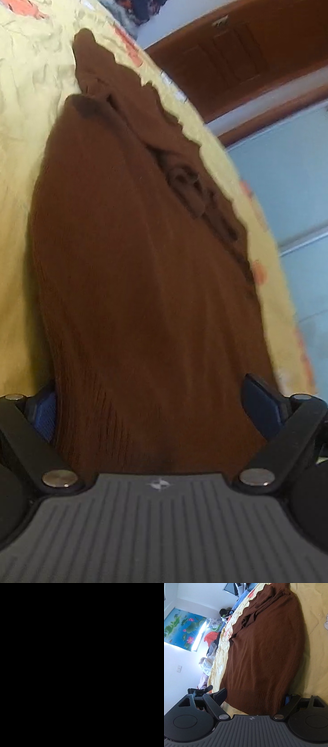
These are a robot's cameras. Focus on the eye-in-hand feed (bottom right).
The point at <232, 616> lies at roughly 852 mm from the camera.
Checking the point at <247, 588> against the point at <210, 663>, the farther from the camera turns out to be the point at <247, 588>.
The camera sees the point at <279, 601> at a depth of 209 mm.
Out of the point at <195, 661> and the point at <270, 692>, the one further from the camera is the point at <195, 661>.
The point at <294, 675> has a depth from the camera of 121 mm.
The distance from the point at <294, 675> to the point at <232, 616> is 913 mm.
